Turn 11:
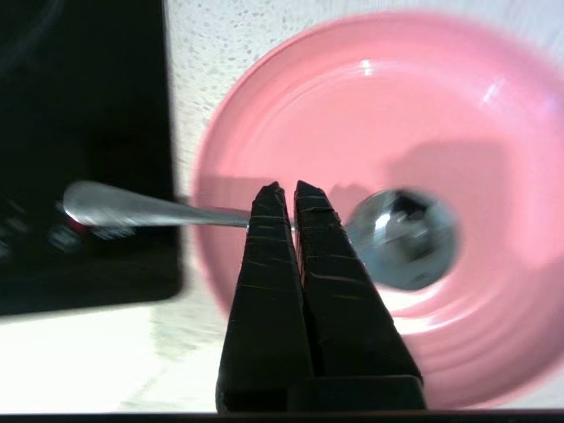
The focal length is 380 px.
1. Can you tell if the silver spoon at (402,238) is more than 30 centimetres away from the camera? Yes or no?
No.
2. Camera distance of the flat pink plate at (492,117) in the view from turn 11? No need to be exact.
22 centimetres.
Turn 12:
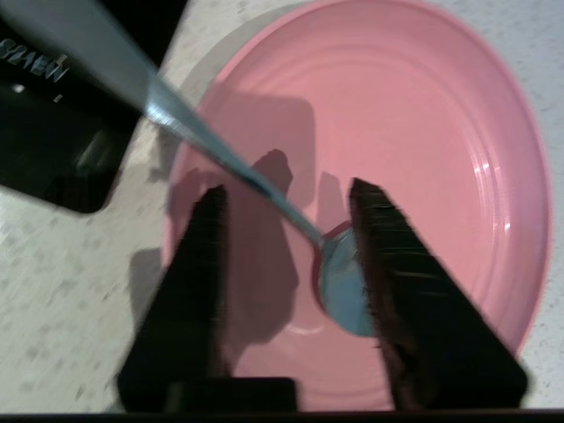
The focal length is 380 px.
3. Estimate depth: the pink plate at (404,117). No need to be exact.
20 centimetres.
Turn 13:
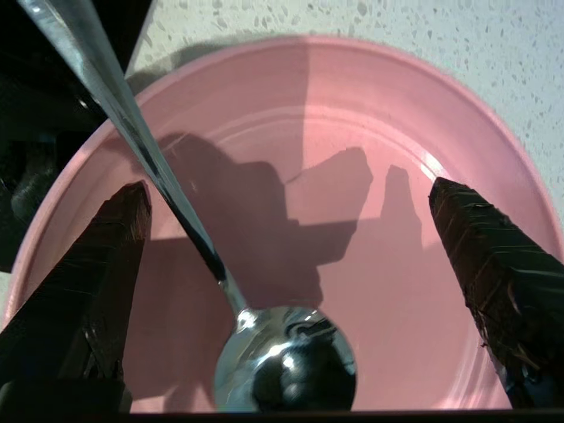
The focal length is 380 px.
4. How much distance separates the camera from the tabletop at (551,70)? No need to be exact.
24 centimetres.
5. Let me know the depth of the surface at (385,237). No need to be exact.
18 centimetres.
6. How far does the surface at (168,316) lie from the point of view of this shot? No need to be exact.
14 centimetres.
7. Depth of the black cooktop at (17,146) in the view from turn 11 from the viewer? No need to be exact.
23 centimetres.
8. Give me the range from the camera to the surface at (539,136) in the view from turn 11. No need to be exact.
21 centimetres.
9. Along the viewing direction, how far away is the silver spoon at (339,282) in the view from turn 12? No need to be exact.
17 centimetres.
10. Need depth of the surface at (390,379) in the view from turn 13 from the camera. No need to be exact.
19 centimetres.
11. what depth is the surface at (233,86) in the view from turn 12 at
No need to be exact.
15 centimetres.
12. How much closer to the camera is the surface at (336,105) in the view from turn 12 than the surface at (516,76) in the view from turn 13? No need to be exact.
4 centimetres.
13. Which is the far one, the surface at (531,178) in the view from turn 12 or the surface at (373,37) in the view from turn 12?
The surface at (531,178) in the view from turn 12.
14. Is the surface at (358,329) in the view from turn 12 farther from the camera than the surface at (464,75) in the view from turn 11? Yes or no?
No.
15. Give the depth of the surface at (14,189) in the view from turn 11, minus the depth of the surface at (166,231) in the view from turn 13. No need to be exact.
9 centimetres.
